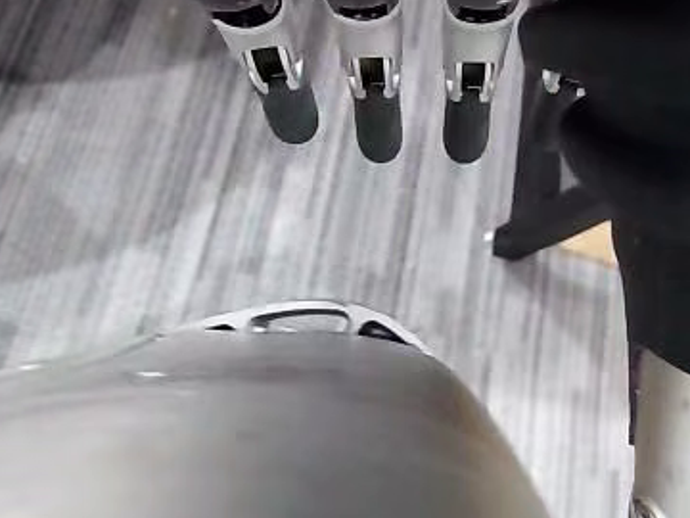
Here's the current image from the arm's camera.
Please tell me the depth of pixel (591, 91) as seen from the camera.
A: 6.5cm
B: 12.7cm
A
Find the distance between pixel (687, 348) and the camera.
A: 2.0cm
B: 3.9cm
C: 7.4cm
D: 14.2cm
C
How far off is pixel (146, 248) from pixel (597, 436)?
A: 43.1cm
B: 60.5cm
B
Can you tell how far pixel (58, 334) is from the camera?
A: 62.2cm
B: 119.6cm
A
